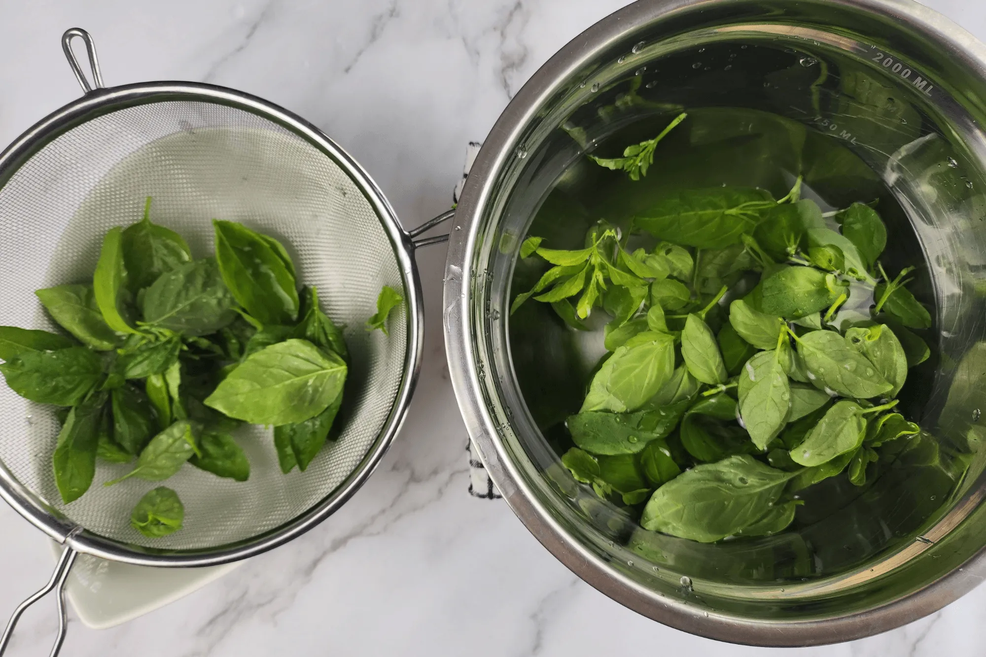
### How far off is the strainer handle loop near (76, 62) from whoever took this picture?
35.4 cm

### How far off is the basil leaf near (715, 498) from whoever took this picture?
31.8 cm

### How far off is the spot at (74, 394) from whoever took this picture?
36.0 cm

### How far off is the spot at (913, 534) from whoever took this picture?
32.0 cm

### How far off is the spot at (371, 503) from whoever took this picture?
40.4 cm

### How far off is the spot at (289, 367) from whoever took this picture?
34.5 cm

